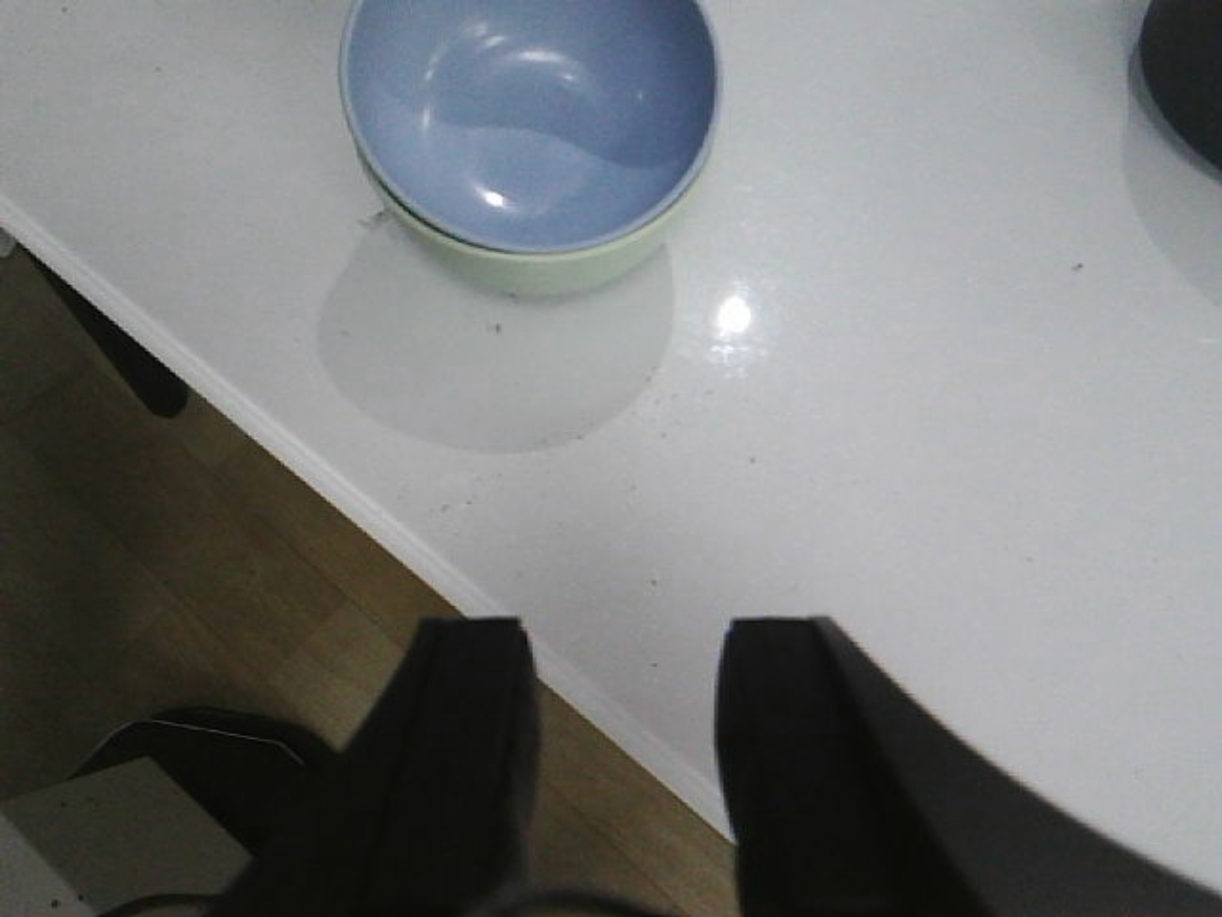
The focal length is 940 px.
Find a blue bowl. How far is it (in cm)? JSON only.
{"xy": [531, 125], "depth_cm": 39.0}
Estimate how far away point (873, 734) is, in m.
0.085
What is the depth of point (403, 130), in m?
0.366
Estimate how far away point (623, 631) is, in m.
0.328
